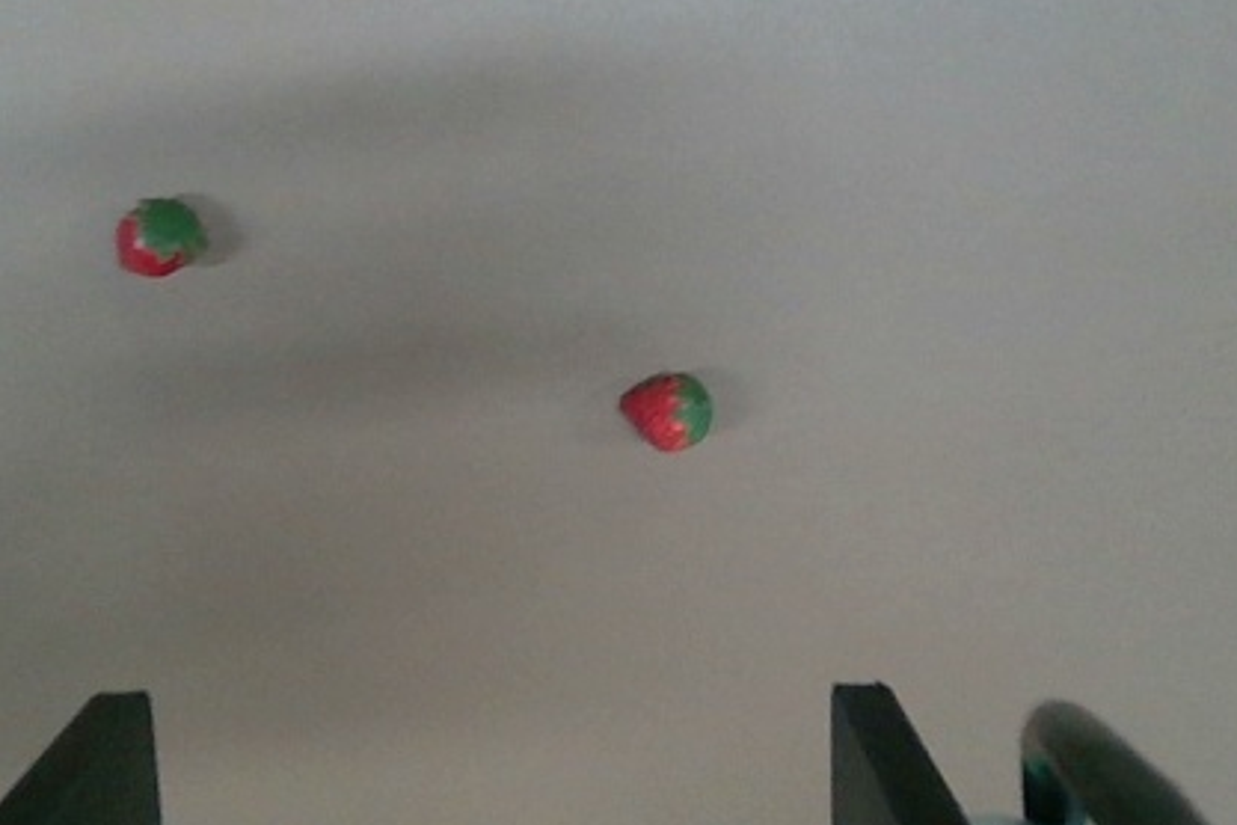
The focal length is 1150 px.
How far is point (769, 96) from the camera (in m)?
0.46
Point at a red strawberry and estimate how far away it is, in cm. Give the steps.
Location: (158, 238)
Edges: (119, 262), (193, 212)
Apparent size = sqrt((193 - 119)**2 + (262 - 212)**2) = 89 px
True size ~ 3.5 cm
Depth = focal length * true size / apparent size = 1150 * 3.5 / 89 = 45.2 cm
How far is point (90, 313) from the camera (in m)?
0.49
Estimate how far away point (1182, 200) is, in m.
0.47
